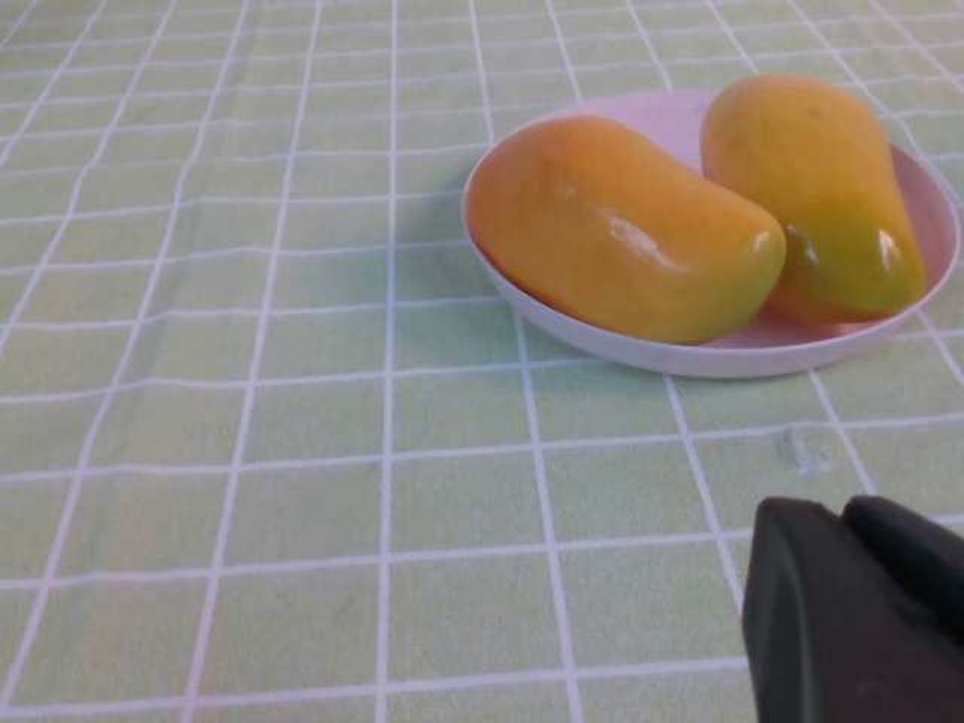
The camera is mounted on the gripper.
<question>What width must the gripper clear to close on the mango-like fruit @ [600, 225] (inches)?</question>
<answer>I'd put it at 2.5 in.</answer>
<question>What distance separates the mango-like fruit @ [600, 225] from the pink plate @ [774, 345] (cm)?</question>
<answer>Somewhere around 7.7 cm.</answer>
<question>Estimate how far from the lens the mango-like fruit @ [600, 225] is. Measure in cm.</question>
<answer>Roughly 29.1 cm.</answer>
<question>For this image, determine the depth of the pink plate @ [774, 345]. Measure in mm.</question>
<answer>314 mm from the camera.</answer>
